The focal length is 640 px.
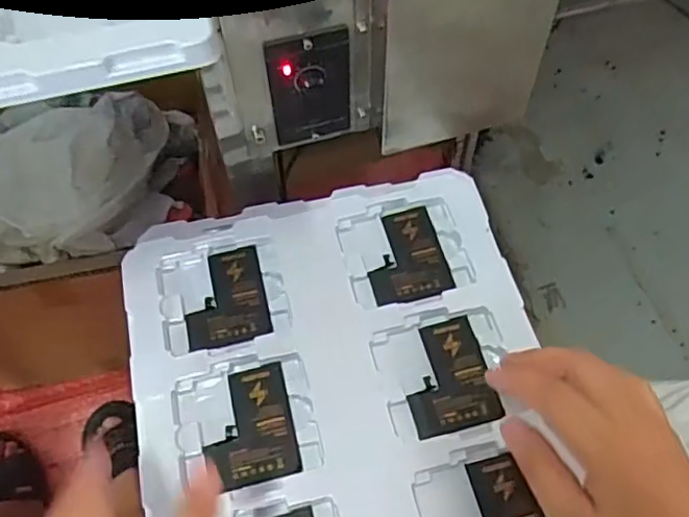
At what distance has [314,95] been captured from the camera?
0.465 meters

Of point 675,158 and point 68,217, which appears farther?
point 675,158

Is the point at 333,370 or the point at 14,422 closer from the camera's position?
the point at 333,370

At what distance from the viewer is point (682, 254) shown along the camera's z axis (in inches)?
44.87

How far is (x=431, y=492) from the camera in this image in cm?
40.4

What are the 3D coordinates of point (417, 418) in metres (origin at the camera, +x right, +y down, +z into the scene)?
(0.049, 0.107, 0.429)

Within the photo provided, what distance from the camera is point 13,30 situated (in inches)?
12.74

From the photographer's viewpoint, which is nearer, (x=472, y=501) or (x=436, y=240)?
(x=472, y=501)

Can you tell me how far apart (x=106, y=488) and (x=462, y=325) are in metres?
0.256

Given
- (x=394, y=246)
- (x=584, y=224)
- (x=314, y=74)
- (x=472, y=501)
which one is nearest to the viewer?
(x=472, y=501)

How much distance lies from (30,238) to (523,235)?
2.649 feet

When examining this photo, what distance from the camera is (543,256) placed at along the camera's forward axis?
1140mm

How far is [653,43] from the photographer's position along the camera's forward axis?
1.350 meters

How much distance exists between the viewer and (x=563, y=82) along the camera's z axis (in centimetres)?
136.9

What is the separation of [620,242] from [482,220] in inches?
30.03

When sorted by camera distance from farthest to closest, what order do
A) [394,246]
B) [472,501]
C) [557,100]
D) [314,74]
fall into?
[557,100] → [394,246] → [314,74] → [472,501]

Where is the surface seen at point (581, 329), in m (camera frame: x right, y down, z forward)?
(0.386, 0.117, 1.052)

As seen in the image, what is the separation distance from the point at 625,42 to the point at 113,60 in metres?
1.313

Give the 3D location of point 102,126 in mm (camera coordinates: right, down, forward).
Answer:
(-300, -163, 798)

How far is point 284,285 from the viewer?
47.7 cm

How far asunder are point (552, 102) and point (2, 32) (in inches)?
47.44

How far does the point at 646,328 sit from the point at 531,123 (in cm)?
46.8

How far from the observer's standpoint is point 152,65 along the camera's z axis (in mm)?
311
